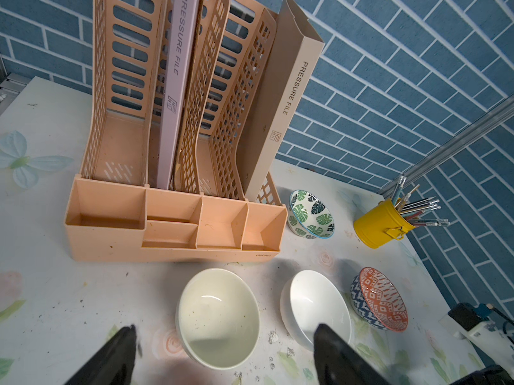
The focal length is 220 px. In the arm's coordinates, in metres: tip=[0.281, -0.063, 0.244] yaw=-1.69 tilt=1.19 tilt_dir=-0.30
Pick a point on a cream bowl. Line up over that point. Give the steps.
Cream bowl: at (218, 317)
Going straight down, the gripper lands at: (145, 365)
Gap right in the image ≈ 0.092 m
Gap up in the image ≈ 0.058 m
Image right, in the arm's axes = (cos(yaw), sin(yaw)) = (cos(-1.69), sin(-1.69)) = (-0.119, -0.993)
Image up, in the arm's axes = (-sin(yaw), cos(yaw)) = (0.993, -0.119)
Move = gap right × image right + gap up × image up = 0.092 × (-0.119, -0.993) + 0.058 × (0.993, -0.119) = (0.047, -0.098) m
Goal = tip + move = (0.281, -0.063) + (0.047, -0.098) = (0.328, -0.161) m
Length of the move = √(0.047² + (-0.098)²) = 0.109 m
Lined up before the move (within 0.02 m)? 0.109 ≥ 0.02, so no
